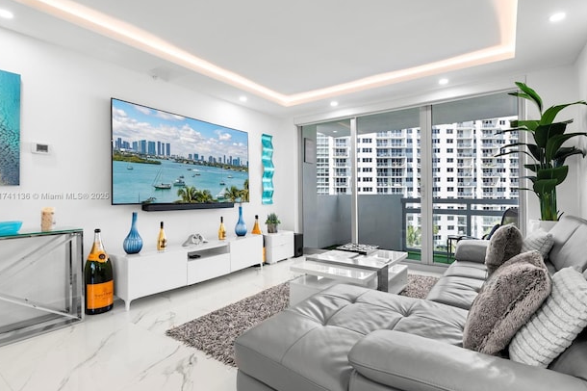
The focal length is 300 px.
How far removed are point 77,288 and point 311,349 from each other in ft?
8.52

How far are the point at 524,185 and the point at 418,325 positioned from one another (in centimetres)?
316

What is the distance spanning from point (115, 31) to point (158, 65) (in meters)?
0.52

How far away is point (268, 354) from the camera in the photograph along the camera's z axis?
1309 mm

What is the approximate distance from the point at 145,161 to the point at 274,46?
1894mm

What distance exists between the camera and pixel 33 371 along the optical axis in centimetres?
189

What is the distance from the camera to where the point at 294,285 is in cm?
275

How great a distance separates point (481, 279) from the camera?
232 centimetres

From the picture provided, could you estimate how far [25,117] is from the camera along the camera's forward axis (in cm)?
262

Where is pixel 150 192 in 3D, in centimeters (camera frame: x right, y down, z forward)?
(-163, -4, 341)

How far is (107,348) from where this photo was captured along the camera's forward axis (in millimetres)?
2158

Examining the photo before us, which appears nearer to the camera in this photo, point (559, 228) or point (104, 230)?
point (559, 228)

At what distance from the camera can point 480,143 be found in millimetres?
4014

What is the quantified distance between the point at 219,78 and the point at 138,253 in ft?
7.48

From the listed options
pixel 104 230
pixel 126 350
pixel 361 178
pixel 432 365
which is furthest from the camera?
pixel 361 178

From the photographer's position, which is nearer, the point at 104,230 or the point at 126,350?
the point at 126,350

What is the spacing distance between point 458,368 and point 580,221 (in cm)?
190

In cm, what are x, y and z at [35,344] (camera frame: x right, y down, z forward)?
(-192, 111, 222)

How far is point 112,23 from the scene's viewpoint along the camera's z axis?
2697 mm

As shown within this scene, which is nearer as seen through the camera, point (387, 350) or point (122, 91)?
point (387, 350)

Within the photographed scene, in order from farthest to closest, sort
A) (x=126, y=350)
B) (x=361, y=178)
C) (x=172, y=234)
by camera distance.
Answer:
1. (x=361, y=178)
2. (x=172, y=234)
3. (x=126, y=350)

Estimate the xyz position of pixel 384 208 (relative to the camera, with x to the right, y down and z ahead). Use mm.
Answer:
(1444, 207, 4741)

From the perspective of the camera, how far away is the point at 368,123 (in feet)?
15.8
